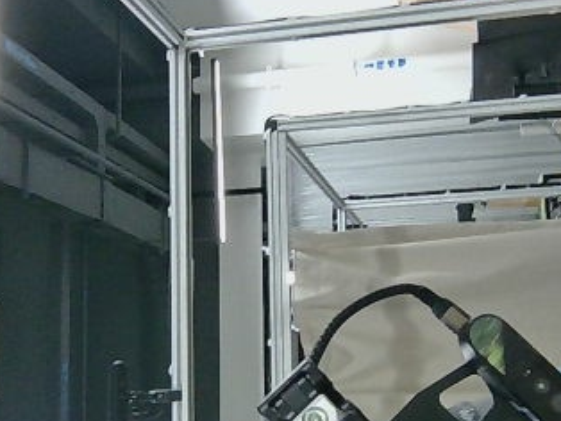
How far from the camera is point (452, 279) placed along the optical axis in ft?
6.352

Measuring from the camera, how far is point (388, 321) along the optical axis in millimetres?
1966

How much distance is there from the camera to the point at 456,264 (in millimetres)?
1937

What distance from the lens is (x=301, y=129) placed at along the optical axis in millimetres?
2223

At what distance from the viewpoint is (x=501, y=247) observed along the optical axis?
1.912m

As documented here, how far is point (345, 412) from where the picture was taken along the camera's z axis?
35.6 cm

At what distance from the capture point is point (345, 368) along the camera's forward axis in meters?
1.979

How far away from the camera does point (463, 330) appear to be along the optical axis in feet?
1.406

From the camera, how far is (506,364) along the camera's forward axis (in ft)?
1.328
